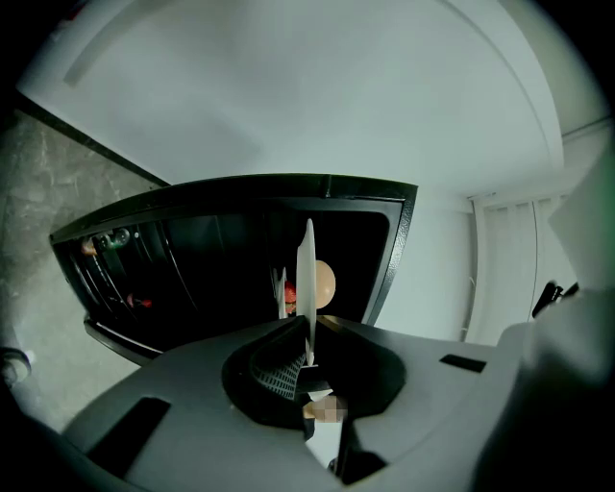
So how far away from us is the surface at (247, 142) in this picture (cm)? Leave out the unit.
51.5
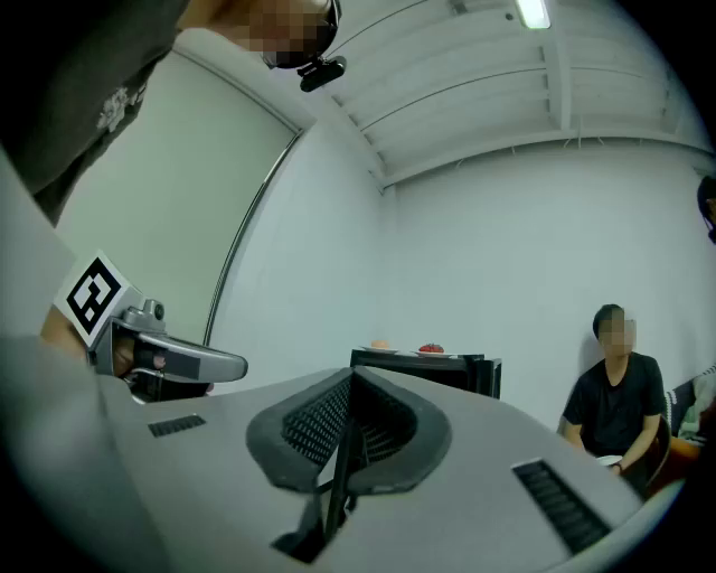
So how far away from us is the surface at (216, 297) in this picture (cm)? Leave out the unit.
64.0
